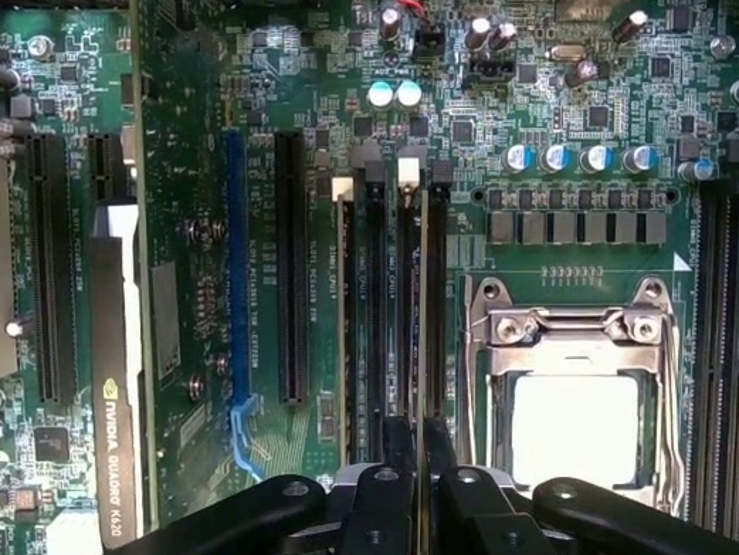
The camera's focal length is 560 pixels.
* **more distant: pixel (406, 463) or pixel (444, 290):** pixel (444, 290)
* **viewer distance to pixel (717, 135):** 7.4 in
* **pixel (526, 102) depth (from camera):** 7.3 in
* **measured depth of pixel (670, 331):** 7.5 in
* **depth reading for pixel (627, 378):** 7.4 in
